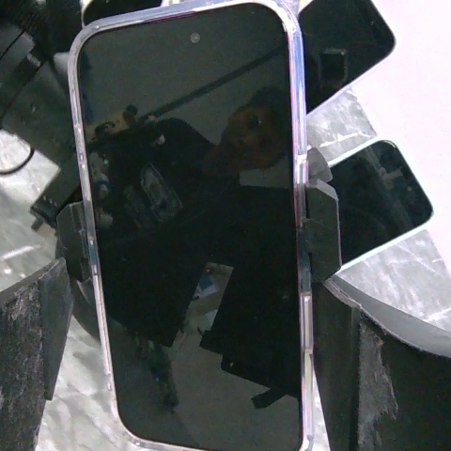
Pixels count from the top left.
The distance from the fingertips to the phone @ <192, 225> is 1.1 in.
